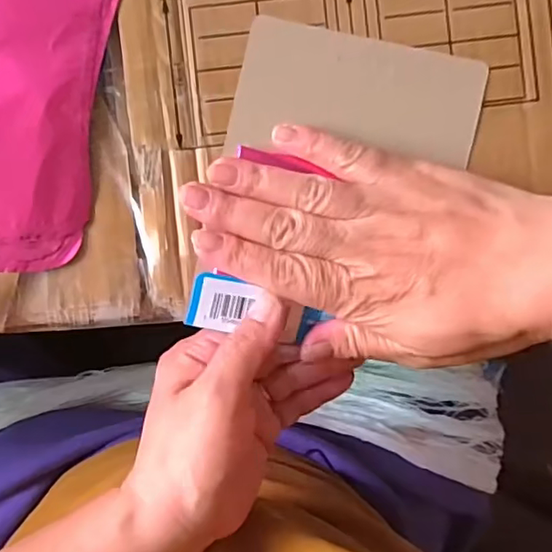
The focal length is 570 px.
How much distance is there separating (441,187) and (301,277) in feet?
0.229

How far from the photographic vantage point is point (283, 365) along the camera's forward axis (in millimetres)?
296

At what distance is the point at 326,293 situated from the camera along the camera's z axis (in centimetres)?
25.9

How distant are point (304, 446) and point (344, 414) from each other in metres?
0.057

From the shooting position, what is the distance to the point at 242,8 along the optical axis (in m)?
0.286

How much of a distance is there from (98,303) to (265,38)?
150 mm

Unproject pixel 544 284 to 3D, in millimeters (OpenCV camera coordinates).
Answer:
(97, 5, 243)

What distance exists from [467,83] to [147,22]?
0.156 metres

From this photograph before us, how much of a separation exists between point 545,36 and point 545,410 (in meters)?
0.952

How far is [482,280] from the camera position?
0.819 ft

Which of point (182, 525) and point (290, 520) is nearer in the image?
point (182, 525)

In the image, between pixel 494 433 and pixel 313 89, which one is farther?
pixel 494 433

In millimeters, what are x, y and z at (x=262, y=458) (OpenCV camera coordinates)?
(-9, 94, 289)

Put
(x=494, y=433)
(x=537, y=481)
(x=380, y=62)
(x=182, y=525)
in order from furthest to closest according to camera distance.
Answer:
(x=537, y=481), (x=494, y=433), (x=380, y=62), (x=182, y=525)

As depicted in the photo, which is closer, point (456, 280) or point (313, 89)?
point (456, 280)

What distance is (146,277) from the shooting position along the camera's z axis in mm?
271

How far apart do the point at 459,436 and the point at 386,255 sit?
274mm

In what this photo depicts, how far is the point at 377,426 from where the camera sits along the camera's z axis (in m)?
0.459

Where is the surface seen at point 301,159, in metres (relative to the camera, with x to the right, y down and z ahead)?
(0.008, -0.054, 0.278)

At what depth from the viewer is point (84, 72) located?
267 millimetres

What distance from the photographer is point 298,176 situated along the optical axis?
0.871 feet

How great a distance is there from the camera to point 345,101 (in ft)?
0.951

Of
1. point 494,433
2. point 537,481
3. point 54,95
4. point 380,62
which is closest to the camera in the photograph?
point 54,95
